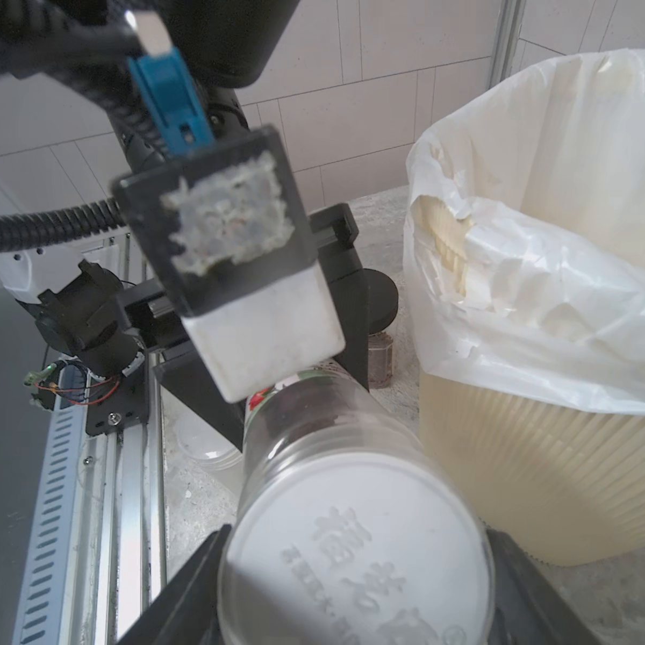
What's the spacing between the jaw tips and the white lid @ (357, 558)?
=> 0.8 in
